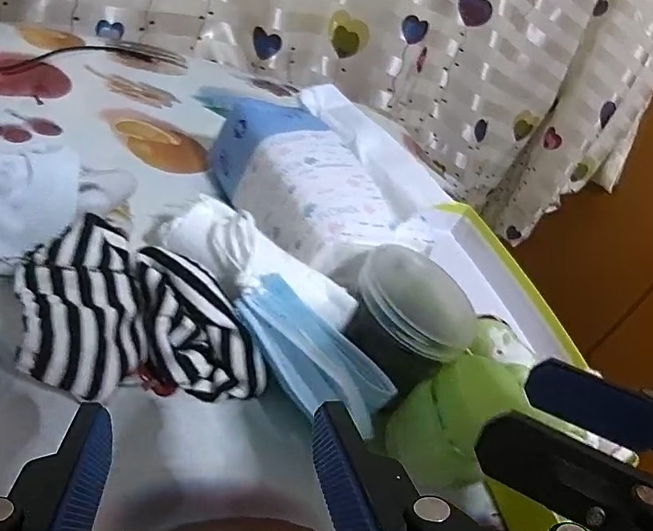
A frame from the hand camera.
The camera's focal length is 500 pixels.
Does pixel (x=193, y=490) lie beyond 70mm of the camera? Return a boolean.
True
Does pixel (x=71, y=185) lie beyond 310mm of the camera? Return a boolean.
False
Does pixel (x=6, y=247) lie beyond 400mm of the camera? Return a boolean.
False
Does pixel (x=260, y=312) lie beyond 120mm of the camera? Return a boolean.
True
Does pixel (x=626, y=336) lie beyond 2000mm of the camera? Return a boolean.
False
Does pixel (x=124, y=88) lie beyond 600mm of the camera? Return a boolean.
False
